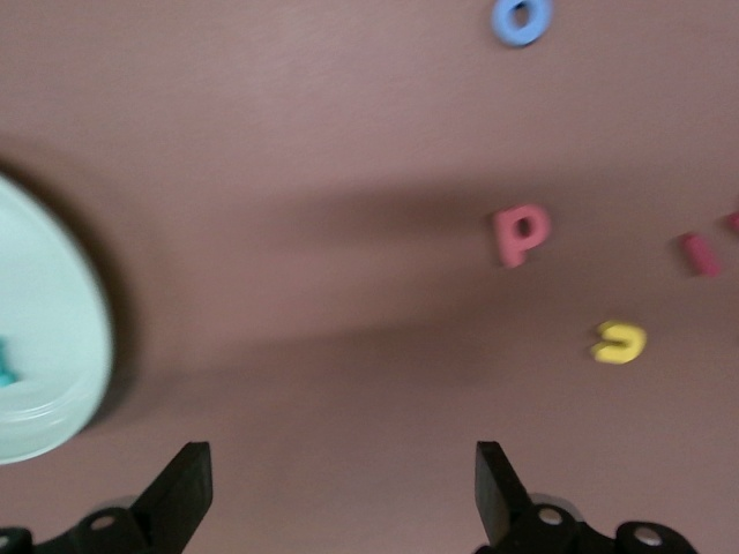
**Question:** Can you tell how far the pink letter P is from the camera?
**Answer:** roughly 0.250 metres

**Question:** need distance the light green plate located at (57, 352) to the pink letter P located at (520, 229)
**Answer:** roughly 0.288 metres

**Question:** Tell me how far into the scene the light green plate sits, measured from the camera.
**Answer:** roughly 0.274 metres

